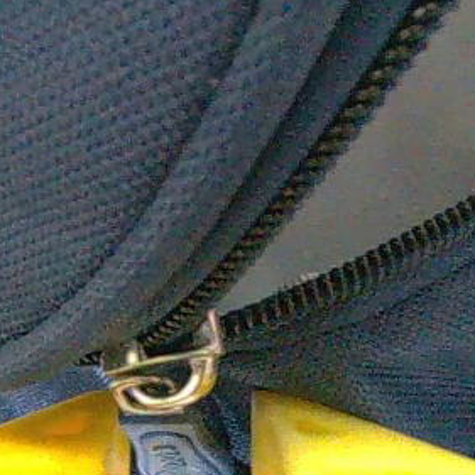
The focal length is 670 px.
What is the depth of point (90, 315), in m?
0.07
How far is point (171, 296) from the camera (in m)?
0.08
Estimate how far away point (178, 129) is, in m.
0.07
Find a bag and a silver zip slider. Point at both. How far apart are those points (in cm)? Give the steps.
Bag: at (24, 65), depth ≈ 6.8 cm
Silver zip slider: at (125, 364), depth ≈ 8.2 cm
Gap across the image ≈ 3.5 cm
Depth gap = 8.2 - 6.8 = 1.4 cm
Distance = √(gap across the image² + depth gap²) = √(3.5² + 1.4²) = 3.8 cm
